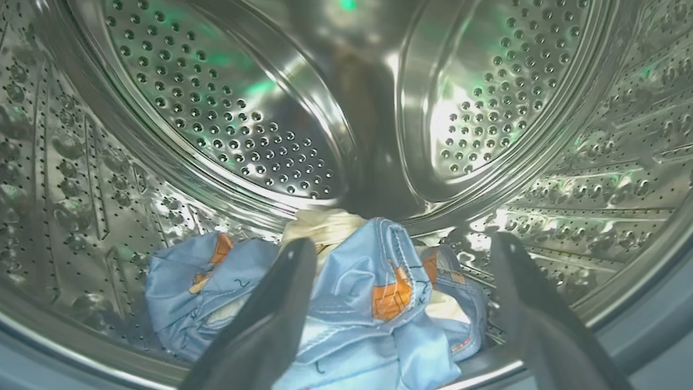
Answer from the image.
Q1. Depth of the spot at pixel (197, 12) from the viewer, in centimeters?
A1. It's 39.8 cm away.

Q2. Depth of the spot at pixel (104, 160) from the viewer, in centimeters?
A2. It's 40.5 cm away.

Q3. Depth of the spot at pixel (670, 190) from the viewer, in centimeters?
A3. It's 26.6 cm away.

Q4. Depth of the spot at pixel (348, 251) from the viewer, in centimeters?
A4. It's 24.5 cm away.

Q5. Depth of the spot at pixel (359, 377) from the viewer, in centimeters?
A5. It's 19.4 cm away.

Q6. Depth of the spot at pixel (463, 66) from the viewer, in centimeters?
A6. It's 41.0 cm away.

